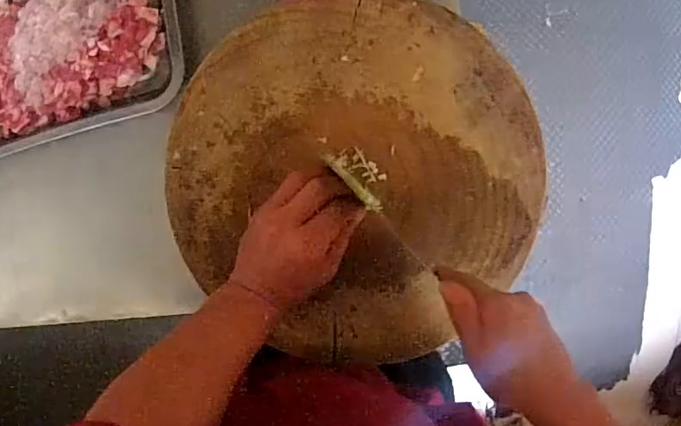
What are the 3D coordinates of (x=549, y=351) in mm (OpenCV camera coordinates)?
(167, 106, 387)

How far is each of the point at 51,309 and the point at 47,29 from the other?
0.340 m

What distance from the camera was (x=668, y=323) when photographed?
145.9cm

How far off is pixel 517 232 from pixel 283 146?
24.2 cm

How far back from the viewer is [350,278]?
1.656ft

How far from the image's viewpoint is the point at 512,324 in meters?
0.394

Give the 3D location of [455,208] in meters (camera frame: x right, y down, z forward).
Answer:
(0.110, -0.005, 0.499)

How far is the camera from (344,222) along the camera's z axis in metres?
0.450

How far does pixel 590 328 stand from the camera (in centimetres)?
142.2

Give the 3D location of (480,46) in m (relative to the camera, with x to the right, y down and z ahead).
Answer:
(0.131, -0.160, 0.471)

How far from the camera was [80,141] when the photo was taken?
55.8 centimetres

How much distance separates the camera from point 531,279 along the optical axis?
4.540ft

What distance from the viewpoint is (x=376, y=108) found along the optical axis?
483mm

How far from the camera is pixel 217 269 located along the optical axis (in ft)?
1.631
